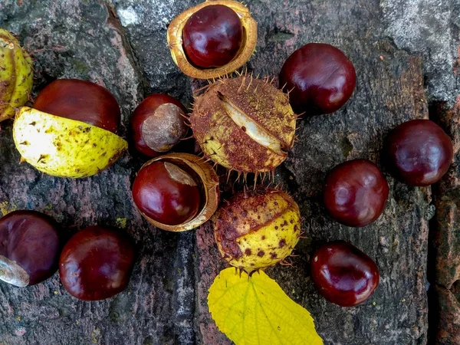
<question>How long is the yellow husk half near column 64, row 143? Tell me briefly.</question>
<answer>It's 4.5 cm long.</answer>
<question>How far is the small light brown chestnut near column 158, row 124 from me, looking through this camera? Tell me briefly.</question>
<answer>About 27.3 cm from the camera.</answer>
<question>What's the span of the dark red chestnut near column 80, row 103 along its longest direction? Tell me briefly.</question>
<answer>I'd put the dark red chestnut near column 80, row 103 at 3.5 cm.</answer>
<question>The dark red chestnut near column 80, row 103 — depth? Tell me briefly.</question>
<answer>The dark red chestnut near column 80, row 103 sits about 26.2 cm away.</answer>
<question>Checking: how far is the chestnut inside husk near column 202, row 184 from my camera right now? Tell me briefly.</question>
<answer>About 27.6 cm.</answer>
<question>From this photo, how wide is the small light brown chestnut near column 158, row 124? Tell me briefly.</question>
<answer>Close to 2.8 cm.</answer>
